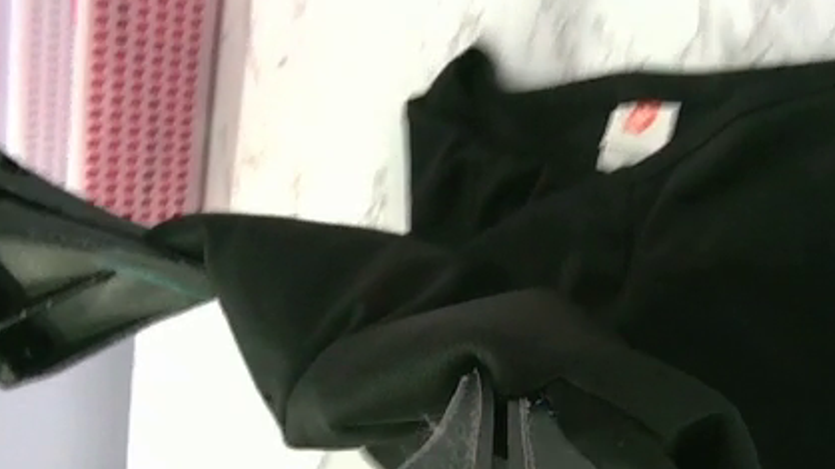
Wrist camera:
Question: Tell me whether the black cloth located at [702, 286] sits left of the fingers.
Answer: no

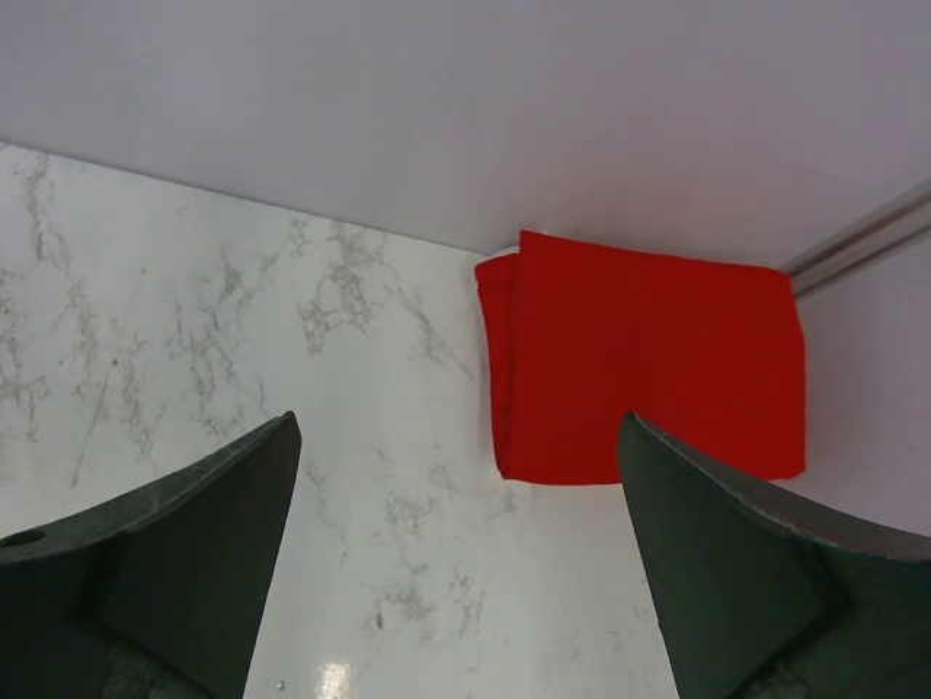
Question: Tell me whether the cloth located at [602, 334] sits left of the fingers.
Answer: no

